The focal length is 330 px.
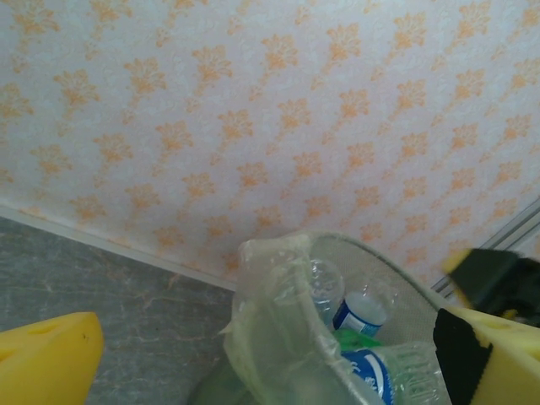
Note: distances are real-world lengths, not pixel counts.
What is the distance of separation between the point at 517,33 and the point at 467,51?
0.245 ft

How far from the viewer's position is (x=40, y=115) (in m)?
0.464

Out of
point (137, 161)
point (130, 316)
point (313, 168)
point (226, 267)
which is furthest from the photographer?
point (226, 267)

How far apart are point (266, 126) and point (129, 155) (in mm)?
218

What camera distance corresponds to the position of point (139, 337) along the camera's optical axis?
472 mm

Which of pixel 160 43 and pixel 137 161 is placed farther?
pixel 137 161

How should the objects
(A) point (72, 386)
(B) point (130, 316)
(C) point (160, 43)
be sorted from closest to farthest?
1. (A) point (72, 386)
2. (C) point (160, 43)
3. (B) point (130, 316)

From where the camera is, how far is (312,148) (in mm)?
554

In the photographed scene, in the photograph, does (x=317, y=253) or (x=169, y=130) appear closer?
(x=317, y=253)

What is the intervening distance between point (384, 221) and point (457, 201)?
5.98 inches

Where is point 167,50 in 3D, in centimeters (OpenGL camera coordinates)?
(-13.1, 20.5, -44.1)

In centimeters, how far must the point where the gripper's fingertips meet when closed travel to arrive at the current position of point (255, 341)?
22.1

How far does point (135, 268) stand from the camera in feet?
1.842

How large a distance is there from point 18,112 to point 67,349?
1.673 feet

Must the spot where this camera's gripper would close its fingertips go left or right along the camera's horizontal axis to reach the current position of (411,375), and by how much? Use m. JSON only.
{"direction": "right", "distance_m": 0.138}

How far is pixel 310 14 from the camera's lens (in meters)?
0.439

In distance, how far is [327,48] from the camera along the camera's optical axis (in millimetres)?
467

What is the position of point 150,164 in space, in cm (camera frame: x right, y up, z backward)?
(-18.5, 6.1, -53.1)

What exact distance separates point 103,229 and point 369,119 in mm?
491

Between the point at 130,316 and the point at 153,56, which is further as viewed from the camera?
the point at 130,316

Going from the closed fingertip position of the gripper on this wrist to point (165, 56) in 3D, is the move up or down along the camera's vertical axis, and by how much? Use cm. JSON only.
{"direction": "up", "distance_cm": 23.2}

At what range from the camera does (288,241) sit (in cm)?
31.8

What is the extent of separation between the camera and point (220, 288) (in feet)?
2.112

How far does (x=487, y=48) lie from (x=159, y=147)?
521 mm

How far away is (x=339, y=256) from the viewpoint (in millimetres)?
432

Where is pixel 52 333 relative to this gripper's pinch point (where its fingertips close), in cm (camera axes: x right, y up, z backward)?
(-5.1, 0.4, 1.7)

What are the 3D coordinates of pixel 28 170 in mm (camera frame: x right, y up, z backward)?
(-365, 51, -505)
